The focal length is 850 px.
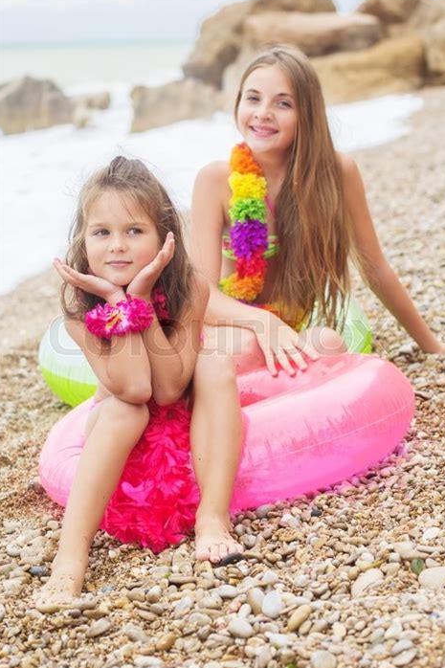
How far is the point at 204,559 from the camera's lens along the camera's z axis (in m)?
2.87

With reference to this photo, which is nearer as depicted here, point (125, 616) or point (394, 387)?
point (125, 616)

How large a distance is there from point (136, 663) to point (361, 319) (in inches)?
108

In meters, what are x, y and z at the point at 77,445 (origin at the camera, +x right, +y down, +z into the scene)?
(-0.59, 0.45, 3.45)

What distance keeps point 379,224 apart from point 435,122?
730 centimetres

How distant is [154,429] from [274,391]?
0.74 metres

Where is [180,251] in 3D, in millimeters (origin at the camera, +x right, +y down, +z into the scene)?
(-160, -315, 3238)

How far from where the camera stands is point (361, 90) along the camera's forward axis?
19.9 m

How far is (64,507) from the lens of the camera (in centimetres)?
345

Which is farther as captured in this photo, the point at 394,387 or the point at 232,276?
the point at 232,276

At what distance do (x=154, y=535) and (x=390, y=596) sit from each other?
0.97 metres

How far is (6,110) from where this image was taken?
21469mm

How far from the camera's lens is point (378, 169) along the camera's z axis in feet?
35.1

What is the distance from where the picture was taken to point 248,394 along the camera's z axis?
3.72 m

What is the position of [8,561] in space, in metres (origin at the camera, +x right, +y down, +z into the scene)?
(-0.76, 0.81, 3.03)

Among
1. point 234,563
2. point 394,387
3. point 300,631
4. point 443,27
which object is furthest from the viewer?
point 443,27

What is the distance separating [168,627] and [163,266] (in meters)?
1.22

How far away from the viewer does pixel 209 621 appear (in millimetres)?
2471

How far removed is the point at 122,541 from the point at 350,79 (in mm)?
18670

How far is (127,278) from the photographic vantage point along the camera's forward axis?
3.07 metres

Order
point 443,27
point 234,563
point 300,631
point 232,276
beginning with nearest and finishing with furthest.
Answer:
point 300,631
point 234,563
point 232,276
point 443,27

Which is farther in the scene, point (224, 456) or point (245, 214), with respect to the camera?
point (245, 214)

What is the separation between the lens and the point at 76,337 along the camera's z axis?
3108mm
